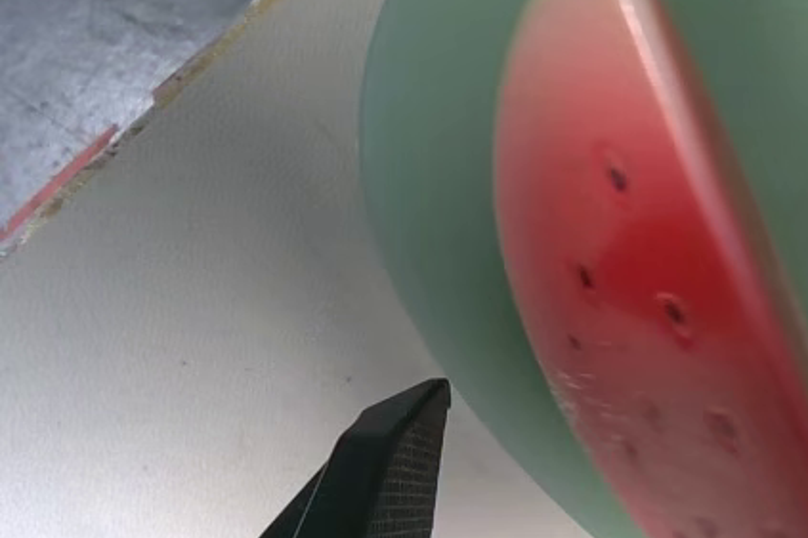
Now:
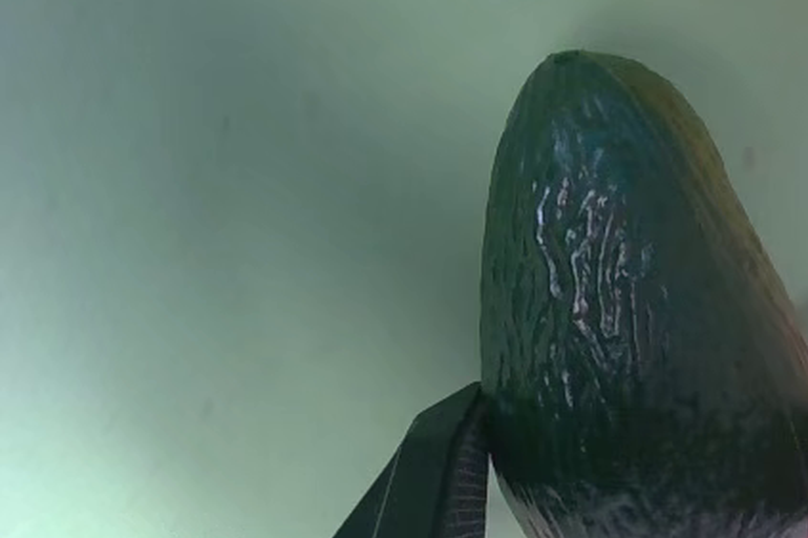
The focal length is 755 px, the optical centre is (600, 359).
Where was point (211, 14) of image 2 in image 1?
out of view
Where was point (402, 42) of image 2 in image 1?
out of view
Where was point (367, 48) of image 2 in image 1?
out of view
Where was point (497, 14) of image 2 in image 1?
out of view
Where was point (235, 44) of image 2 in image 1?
out of view
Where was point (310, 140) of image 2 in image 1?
out of view
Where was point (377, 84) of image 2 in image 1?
out of view
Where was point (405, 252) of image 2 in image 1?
out of view
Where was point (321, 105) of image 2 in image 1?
out of view
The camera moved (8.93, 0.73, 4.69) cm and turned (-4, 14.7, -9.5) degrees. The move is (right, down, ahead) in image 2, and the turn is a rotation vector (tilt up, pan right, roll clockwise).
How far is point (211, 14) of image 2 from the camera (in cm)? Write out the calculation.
In image 1: out of view, so can't triangulate
Depth ≈ 11.7 cm
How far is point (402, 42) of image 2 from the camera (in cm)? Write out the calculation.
In image 1: out of view, so can't triangulate
Depth ≈ 12.8 cm
